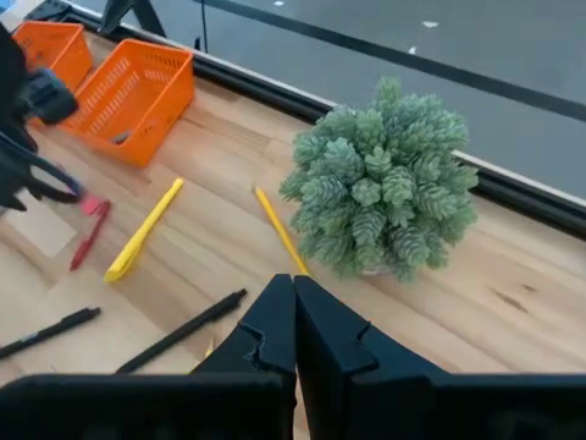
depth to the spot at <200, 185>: 17.3in
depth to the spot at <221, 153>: 18.0in
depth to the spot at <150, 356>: 13.8in
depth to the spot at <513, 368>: 12.7in
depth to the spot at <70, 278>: 15.9in
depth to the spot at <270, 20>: 73.6in
